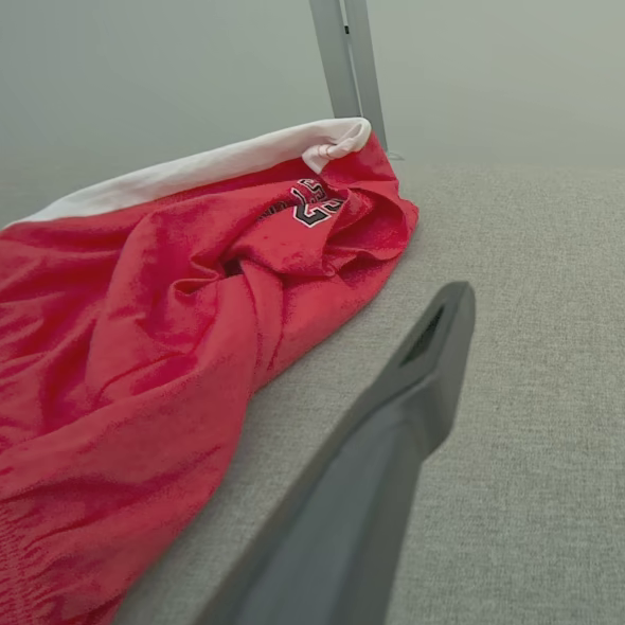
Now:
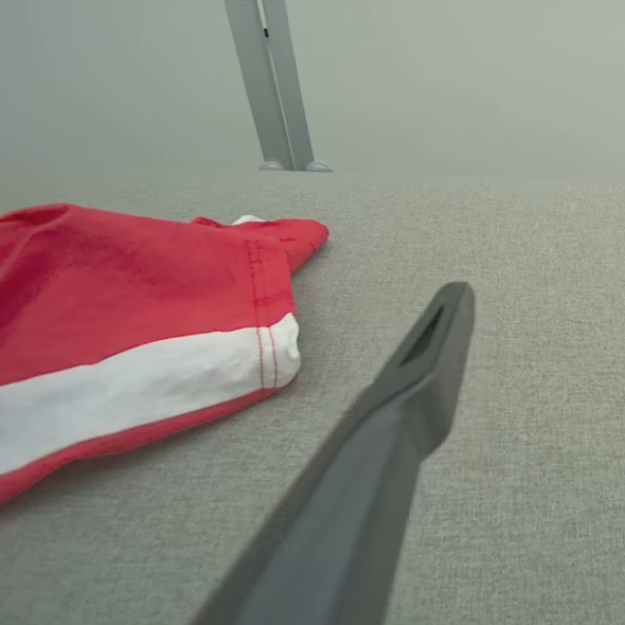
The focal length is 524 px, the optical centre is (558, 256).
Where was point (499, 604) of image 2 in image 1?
[609, 583]
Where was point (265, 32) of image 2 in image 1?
[346, 29]
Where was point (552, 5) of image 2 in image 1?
out of view
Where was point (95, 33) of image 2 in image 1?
[189, 28]
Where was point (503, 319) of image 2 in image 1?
[593, 305]
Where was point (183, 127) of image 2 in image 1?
[267, 118]
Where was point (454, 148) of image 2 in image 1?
[522, 139]
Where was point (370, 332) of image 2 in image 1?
hidden
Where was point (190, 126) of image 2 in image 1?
[273, 117]
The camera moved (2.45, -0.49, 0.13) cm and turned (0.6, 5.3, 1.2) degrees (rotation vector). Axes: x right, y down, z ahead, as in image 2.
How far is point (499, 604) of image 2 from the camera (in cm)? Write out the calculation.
In image 1: (609, 583)
Lens distortion: small
Without the rotation = (609, 583) rotated by (-0.6, -5.3, -1.2) degrees = (567, 588)
Parallax in x = 567 - 499 = 68 px
Pixels from centre = 567 - 558 = 9 px
Depth = (focal length * move right - pixels from centre * move ahead) / parallax = (524 * 2.45 - 9 * 0.13) / 68 = (1283.8 - 1.17) / 68 = 1282.63 / 68 = 18.9 cm
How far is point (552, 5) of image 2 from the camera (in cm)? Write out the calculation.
In image 1: out of view, so can't triangulate
Depth ~ 71.9 cm
